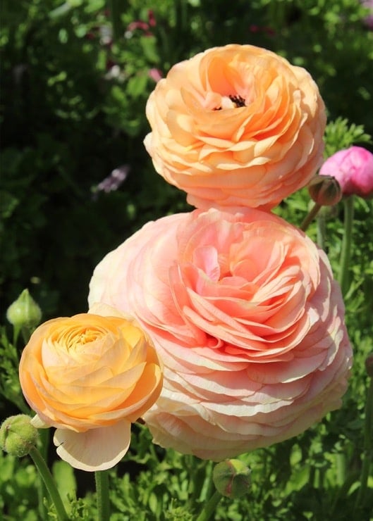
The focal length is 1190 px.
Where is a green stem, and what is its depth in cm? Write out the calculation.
Pixel: (346, 244)
Edges: (343, 294), (350, 196)
Size in pixels = √((350 − 343)² + (294 − 196)²) = 98 px
Real size ≈ 5.5 cm
Depth = focal length × real size ÷ size in pixels = 1190 × 5.5 ÷ 98 = 66.8 cm
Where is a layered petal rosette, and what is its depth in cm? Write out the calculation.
Pixel: (233, 327)
Edges: (165, 217), (298, 432)
Size in pixels = √((298 − 165)² + (432 − 217)²) = 253 px
Real size ≈ 10.9 cm
Depth = focal length × real size ÷ size in pixels = 1190 × 10.9 ÷ 253 = 51.3 cm
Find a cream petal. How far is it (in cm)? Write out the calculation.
Pixel: (94, 446)
Edges: (57, 451), (130, 441)
Size in pixels = √((130 − 57)² + (451 − 441)²) = 74 px
Real size ≈ 3.0 cm
Depth = focal length × real size ÷ size in pixels = 1190 × 3.0 ÷ 74 = 48.2 cm
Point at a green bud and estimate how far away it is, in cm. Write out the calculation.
Pixel: (24, 311)
Edges: (24, 289), (24, 327)
Size in pixels = 327 − 289 = 38 px
Real size ≈ 1.9 cm
Depth = focal length × real size ÷ size in pixels = 1190 × 1.9 ÷ 38 = 59.5 cm
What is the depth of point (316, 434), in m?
0.66
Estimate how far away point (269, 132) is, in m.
0.54
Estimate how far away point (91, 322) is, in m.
0.48
